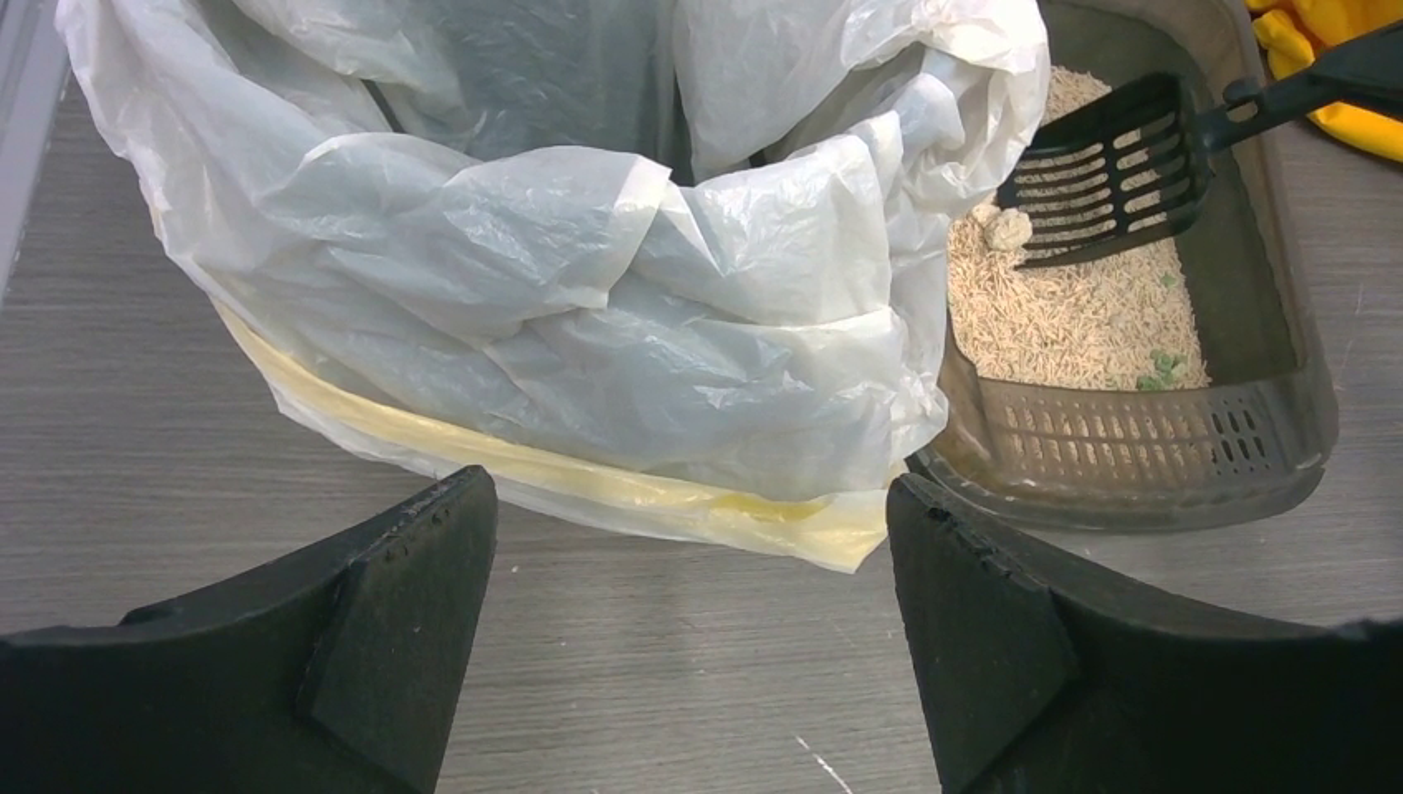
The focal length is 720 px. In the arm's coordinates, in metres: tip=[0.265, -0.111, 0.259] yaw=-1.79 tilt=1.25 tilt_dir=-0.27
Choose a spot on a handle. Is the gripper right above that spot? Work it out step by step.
Handle: pixel (1352, 75)
Spot straight below the gripper: (654, 548)
Error right in the picture ≈ 0.314 m
Error up in the picture ≈ 0.223 m
Picture right, in the arm's axes = (cos(yaw), sin(yaw)) = (cos(-1.79), sin(-1.79)) = (-0.217, -0.976)
Picture up, in the arm's axes = (-sin(yaw), cos(yaw)) = (0.976, -0.217)
Move = error right × picture right + error up × picture up = 0.314 × (-0.217, -0.976) + 0.223 × (0.976, -0.217) = (0.150, -0.355) m
Goal = tip + move = (0.265, -0.111) + (0.150, -0.355) = (0.415, -0.466) m
Distance to move = √(0.150² + (-0.355)²) = 0.385 m
Lined up (within 0.02 m)? 0.385 ≥ 0.02, so no
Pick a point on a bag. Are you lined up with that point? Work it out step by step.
Bag: pixel (421, 164)
Spot straight below the gripper: (654, 548)
Error right in the picture ≈ -0.058 m
Error up in the picture ≈ 0.058 m
Picture right, in the arm's axes = (cos(yaw), sin(yaw)) = (cos(-1.79), sin(-1.79)) = (-0.217, -0.976)
Picture up, in the arm's axes = (-sin(yaw), cos(yaw)) = (0.976, -0.217)
Move = error right × picture right + error up × picture up = -0.058 × (-0.217, -0.976) + 0.058 × (0.976, -0.217) = (0.069, 0.044) m
Goal = tip + move = (0.265, -0.111) + (0.069, 0.044) = (0.334, -0.067) m
Distance to move = √(0.069² + 0.044²) = 0.082 m
Lined up (within 0.02 m)? 0.082 ≥ 0.02, so no
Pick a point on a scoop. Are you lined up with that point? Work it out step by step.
Scoop: pixel (1107, 182)
Spot straight below the gripper: (654, 548)
Error right in the picture ≈ 0.277 m
Error up in the picture ≈ 0.243 m
Picture right, in the arm's axes = (cos(yaw), sin(yaw)) = (cos(-1.79), sin(-1.79)) = (-0.217, -0.976)
Picture up, in the arm's axes = (-sin(yaw), cos(yaw)) = (0.976, -0.217)
Move = error right × picture right + error up × picture up = 0.277 × (-0.217, -0.976) + 0.243 × (0.976, -0.217) = (0.177, -0.323) m
Goal = tip + move = (0.265, -0.111) + (0.177, -0.323) = (0.442, -0.434) m
Distance to move = √(0.177² + (-0.323)²) = 0.368 m
Lined up (within 0.02 m)? 0.368 ≥ 0.02, so no
